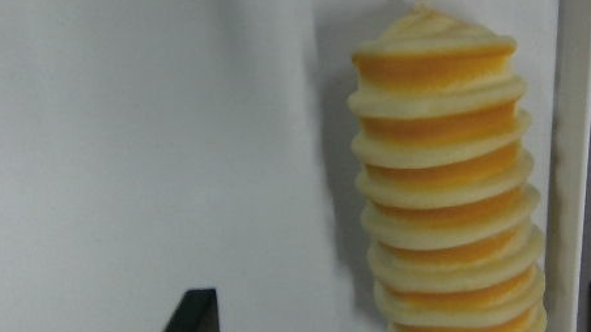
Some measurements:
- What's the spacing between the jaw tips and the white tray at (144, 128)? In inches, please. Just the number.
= 5.1
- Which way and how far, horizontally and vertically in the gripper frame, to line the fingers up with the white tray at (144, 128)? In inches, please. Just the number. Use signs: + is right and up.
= [-3.7, 1.2]
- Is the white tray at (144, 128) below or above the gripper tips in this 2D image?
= above
